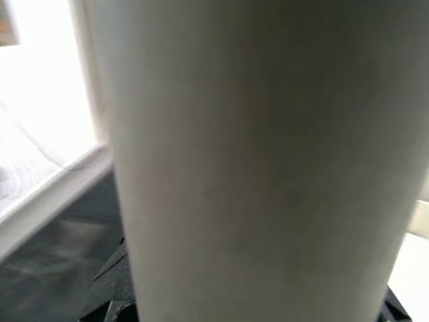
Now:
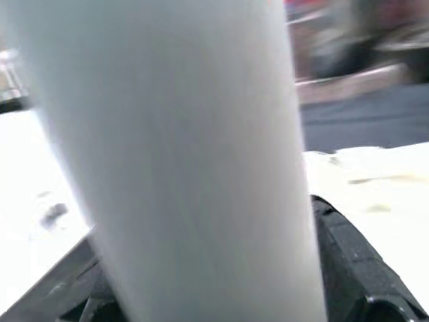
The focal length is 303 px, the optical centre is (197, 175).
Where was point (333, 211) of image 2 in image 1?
on the gripper
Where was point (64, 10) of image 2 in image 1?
out of view
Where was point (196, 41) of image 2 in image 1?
out of view
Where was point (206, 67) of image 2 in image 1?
out of view
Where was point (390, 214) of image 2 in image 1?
hidden
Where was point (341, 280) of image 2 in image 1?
on the gripper
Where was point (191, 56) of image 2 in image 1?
out of view
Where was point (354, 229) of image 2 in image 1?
on the gripper
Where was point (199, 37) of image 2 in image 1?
out of view
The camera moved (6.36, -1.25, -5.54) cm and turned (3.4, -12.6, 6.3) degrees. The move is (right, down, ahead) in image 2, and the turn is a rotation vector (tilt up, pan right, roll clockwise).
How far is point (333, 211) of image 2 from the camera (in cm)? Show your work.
In image 1: it moves with the camera, so can't triangulate
Depth by eye ≈ 7.5 cm
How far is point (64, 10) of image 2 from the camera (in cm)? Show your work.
In image 1: out of view, so can't triangulate
Depth by eye ≈ 4.5 cm
